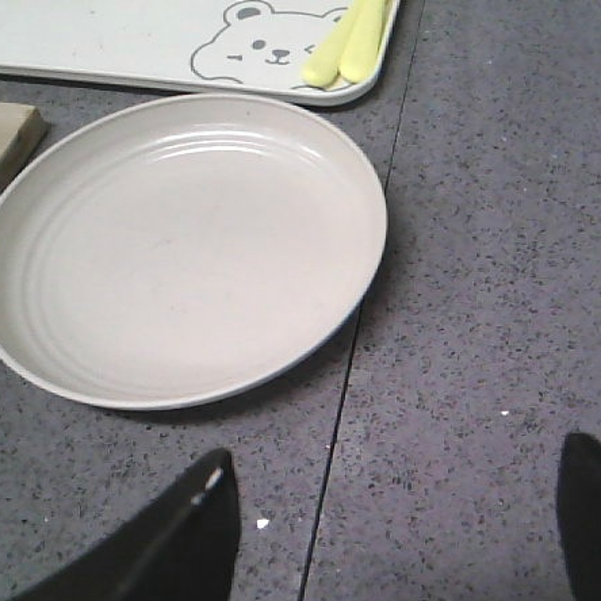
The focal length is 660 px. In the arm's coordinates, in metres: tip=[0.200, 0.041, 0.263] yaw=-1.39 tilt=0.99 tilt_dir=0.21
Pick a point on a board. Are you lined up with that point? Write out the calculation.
Board: at (113, 41)
Going straight down, the gripper lands: below the image
Error right in the image ≈ -0.199 m
Error up in the image ≈ 0.377 m
Image right, in the arm's axes = (cos(yaw), sin(yaw)) = (cos(-1.39), sin(-1.39)) = (0.180, -0.984)
Image up, in the arm's axes = (-sin(yaw), cos(yaw)) = (0.984, 0.180)
Move = error right × image right + error up × image up = -0.199 × (0.180, -0.984) + 0.377 × (0.984, 0.180) = (0.335, 0.264) m
New position = tip + move = (0.200, 0.041) + (0.335, 0.264) = (0.535, 0.305) m
Length of the move = √(0.335² + 0.264²) = 0.427 m
Lined up (within 0.02 m)? 0.427 ≥ 0.02, so no
